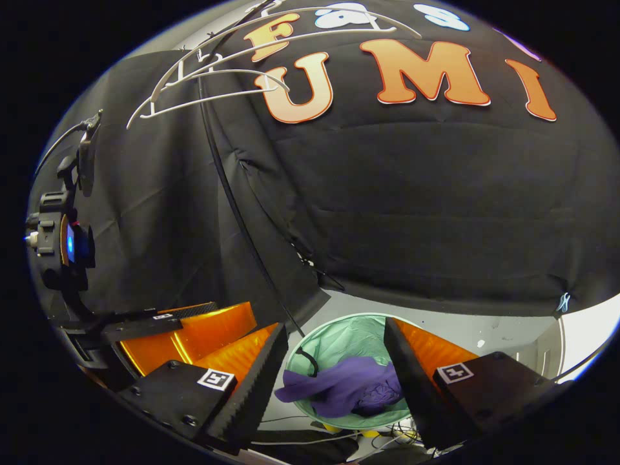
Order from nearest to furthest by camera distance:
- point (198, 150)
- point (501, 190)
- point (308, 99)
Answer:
point (501, 190), point (308, 99), point (198, 150)

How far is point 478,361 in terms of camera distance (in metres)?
0.05

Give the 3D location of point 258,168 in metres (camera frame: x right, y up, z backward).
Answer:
(-0.231, 0.317, -0.845)

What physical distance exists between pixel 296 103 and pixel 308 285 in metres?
0.99

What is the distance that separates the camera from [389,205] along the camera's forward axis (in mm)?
666

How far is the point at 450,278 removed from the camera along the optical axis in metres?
0.70

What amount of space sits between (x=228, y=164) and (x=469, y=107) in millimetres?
940

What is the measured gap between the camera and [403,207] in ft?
2.12

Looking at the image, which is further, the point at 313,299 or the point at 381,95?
the point at 313,299

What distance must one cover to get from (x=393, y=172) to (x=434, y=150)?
158 mm

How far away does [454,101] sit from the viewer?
1.192 ft

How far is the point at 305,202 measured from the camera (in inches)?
33.19

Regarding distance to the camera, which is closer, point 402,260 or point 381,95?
point 381,95

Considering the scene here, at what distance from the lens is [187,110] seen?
2.065ft

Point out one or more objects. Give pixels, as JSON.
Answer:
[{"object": "round mint-green laundry hamper", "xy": [336, 336]}, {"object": "purple knit garment", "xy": [346, 391]}]

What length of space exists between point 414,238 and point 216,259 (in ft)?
2.84

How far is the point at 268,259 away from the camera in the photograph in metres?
0.98

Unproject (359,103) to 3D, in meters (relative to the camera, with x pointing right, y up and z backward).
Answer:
(0.141, 0.457, -0.509)
